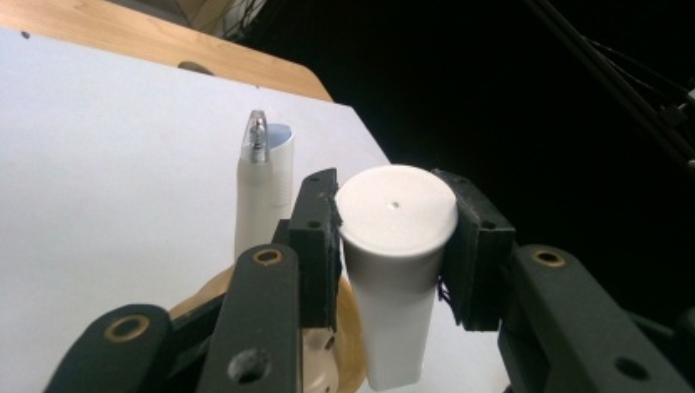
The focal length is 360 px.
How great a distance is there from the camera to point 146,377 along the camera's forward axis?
0.048 m

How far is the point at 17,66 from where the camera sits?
0.702 feet

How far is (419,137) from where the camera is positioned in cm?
112.8

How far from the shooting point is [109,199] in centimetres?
20.5

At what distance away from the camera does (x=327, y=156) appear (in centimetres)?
41.2

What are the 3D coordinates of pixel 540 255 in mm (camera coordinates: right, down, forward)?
(39, 12, 73)

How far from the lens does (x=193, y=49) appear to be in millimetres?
392

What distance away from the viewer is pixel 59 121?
0.212 meters

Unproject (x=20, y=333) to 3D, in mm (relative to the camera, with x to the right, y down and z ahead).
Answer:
(-132, 55, 146)

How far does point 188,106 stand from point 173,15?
1.764m

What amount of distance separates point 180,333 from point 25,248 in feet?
0.508

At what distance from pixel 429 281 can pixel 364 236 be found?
0.077 feet

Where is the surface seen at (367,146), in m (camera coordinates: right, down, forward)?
(0.028, -0.070, 0.510)

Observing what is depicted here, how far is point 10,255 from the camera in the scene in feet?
0.521

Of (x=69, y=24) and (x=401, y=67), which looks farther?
(x=401, y=67)

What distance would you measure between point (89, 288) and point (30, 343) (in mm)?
31

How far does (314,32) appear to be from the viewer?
1282 millimetres

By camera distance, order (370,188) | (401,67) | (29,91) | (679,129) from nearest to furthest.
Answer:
(370,188) < (29,91) < (679,129) < (401,67)

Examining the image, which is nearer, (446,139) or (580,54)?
(580,54)

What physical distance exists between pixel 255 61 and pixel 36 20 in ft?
0.785

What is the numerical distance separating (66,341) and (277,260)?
0.468 feet

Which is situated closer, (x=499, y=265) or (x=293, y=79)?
(x=499, y=265)

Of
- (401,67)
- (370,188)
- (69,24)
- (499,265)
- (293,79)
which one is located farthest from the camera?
(401,67)
